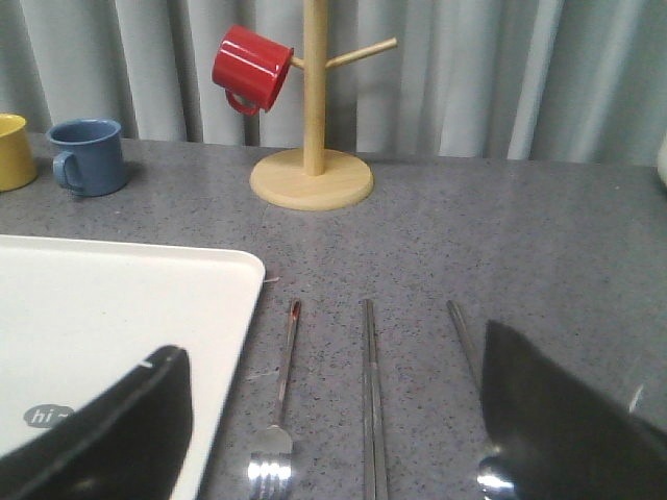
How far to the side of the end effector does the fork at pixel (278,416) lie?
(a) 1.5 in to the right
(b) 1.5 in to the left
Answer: (b)
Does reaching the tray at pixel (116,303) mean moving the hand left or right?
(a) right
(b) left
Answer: (b)
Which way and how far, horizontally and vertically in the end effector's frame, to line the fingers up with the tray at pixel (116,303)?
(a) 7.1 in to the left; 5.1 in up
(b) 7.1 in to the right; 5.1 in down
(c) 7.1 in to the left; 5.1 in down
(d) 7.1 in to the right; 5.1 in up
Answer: (c)
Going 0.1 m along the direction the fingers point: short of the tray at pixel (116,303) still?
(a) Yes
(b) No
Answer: (a)
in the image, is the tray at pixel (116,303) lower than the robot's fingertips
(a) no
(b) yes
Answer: (a)
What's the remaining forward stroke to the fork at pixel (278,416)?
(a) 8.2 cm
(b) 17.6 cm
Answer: (b)
